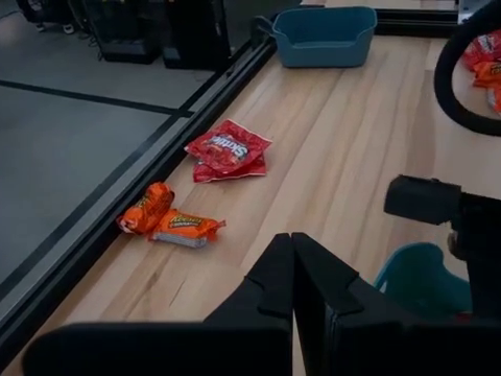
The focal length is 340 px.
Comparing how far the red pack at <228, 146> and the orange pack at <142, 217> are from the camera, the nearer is the orange pack.
